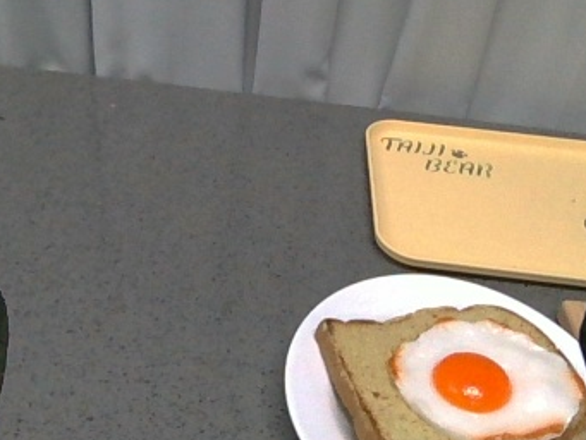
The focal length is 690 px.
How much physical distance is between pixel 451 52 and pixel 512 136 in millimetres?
109

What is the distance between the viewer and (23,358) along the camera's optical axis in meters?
0.43

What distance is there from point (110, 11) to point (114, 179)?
0.23 meters

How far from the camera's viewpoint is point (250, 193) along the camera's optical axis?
0.61 meters

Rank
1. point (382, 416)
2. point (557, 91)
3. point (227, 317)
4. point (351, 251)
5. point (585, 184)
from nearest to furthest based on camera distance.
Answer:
1. point (382, 416)
2. point (227, 317)
3. point (351, 251)
4. point (585, 184)
5. point (557, 91)

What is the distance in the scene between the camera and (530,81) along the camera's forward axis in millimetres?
751

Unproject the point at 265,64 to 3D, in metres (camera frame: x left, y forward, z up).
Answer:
(0.031, 0.750, 0.171)

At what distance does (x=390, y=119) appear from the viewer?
2.498ft

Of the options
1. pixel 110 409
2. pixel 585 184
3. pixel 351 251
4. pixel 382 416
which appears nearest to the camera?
pixel 382 416

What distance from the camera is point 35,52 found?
29.94 inches

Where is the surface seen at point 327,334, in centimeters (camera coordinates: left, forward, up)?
(-1.9, 40.5, -6.6)

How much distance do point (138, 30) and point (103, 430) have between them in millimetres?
478

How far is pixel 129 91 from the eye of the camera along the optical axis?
0.75 meters

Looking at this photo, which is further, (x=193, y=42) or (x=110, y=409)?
(x=193, y=42)

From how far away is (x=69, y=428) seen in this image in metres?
0.39

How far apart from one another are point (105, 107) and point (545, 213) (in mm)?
447

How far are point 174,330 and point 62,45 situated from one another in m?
0.44

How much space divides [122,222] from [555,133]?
48.8 cm

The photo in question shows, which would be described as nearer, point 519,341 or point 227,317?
point 519,341

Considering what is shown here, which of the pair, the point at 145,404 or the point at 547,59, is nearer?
the point at 145,404

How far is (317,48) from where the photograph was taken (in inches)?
29.04

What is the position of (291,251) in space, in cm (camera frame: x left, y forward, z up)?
(0.2, 55.2, -2.5)

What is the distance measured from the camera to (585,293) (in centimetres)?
55.7
